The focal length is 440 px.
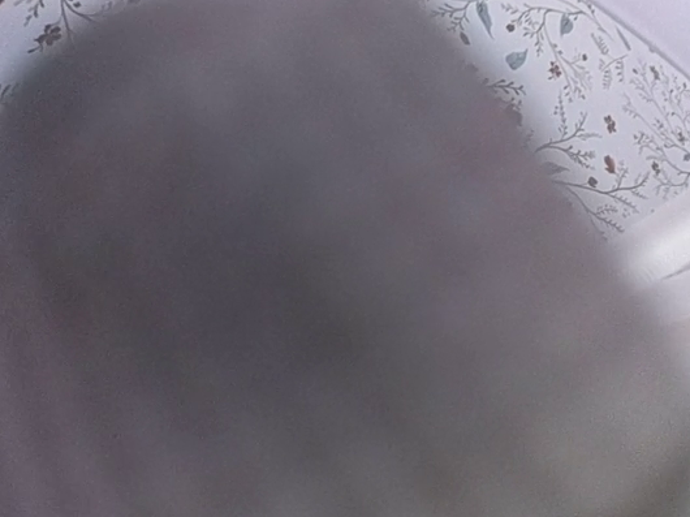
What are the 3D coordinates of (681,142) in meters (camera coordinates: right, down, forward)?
(0.357, -0.125, 0.367)

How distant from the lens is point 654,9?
0.35 meters

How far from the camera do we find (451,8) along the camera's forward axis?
0.884ft

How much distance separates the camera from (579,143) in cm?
29.7

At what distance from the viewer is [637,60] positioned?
1.162 ft

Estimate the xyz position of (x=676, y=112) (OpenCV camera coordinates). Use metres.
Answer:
(0.359, -0.160, 0.372)

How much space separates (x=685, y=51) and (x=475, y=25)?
13.98 inches

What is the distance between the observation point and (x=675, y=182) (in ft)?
1.15

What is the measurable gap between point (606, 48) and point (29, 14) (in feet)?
1.48

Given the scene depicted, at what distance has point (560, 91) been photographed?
297mm

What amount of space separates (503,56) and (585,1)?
16.7 centimetres

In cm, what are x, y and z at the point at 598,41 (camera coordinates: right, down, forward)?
(23.3, -20.3, 33.1)

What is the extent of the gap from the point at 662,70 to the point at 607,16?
9.8 centimetres

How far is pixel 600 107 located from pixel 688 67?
274 millimetres

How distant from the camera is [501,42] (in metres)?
0.28

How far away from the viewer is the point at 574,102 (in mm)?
302

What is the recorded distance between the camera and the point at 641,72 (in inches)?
13.93
